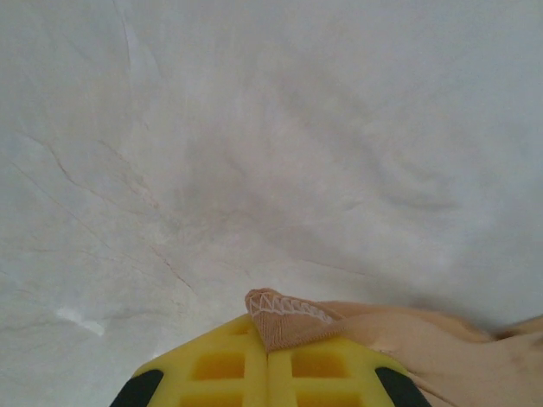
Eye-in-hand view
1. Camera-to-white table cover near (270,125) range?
Around 22.7 centimetres.
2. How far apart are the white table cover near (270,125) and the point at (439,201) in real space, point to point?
Around 14.1 centimetres.
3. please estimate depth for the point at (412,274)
Around 26.1 centimetres.
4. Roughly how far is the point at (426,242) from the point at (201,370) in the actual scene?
Around 23.1 centimetres.
